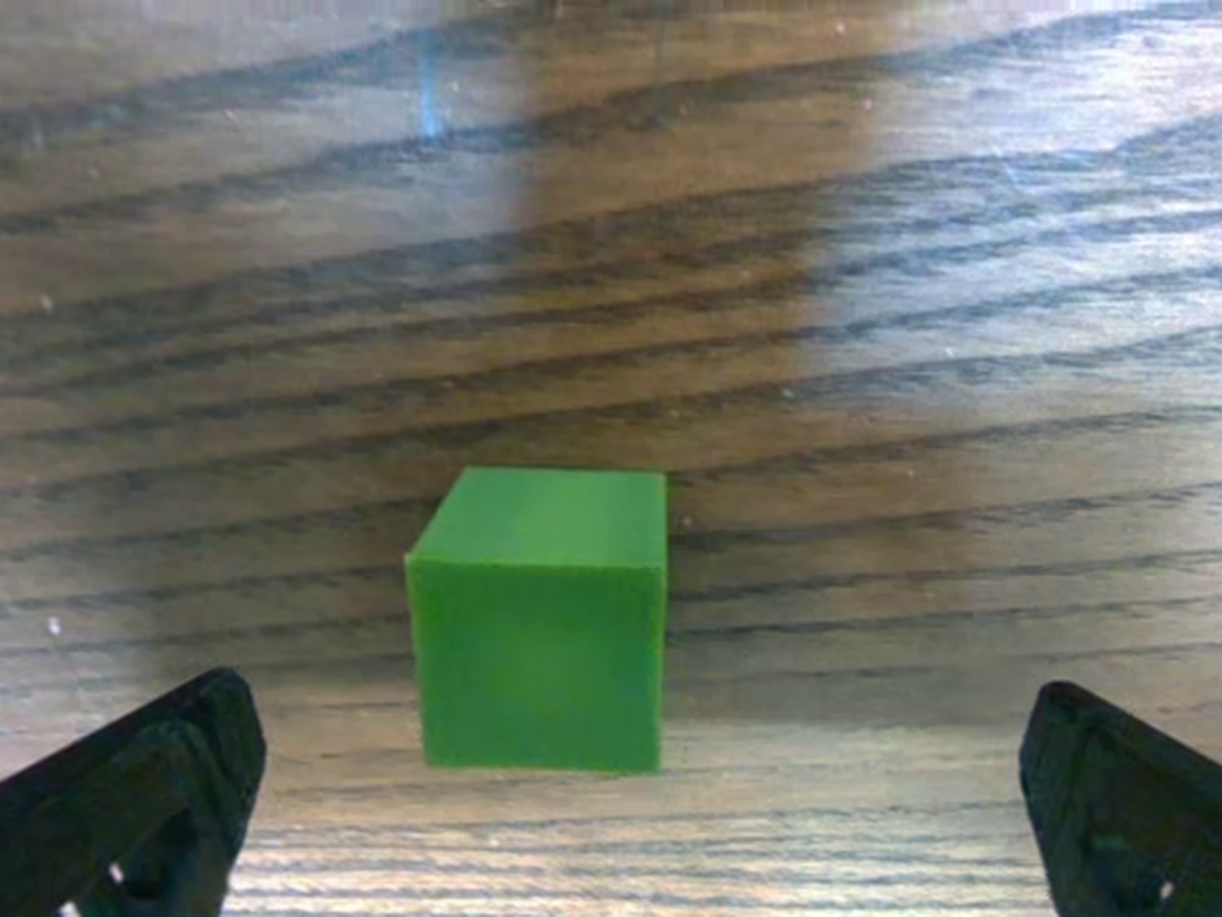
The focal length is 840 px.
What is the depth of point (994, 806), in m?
0.12
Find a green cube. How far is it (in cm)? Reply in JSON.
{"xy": [535, 620], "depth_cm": 8.4}
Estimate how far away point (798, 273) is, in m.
0.10
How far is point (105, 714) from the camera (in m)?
0.12
